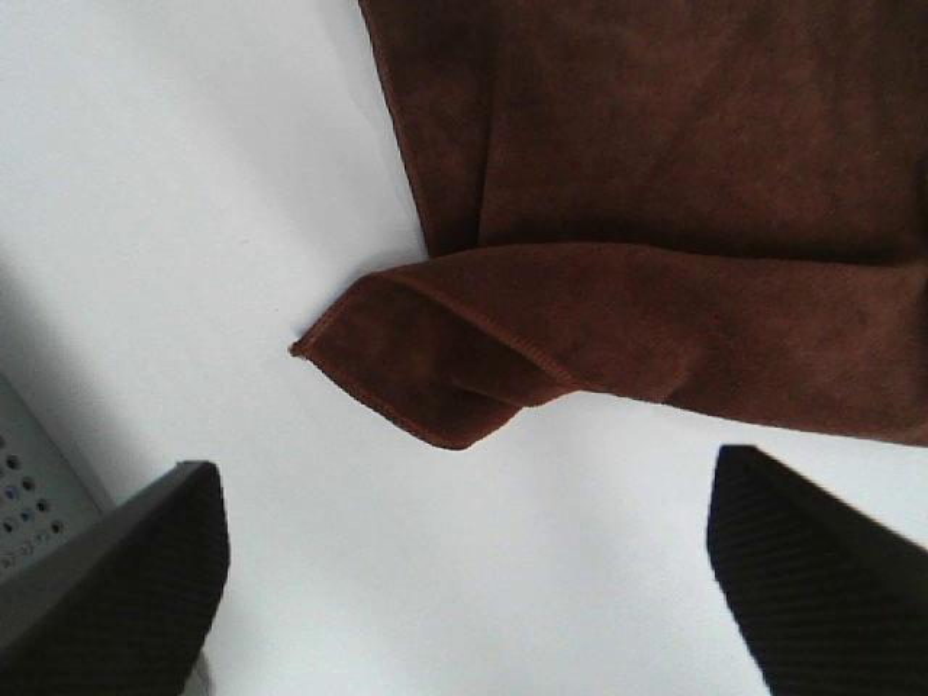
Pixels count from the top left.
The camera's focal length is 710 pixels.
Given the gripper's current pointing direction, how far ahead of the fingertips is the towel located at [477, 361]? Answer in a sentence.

Moving straight along its axis, the tool tip reaches the level of the towel located at [477, 361] after 15.9 cm.

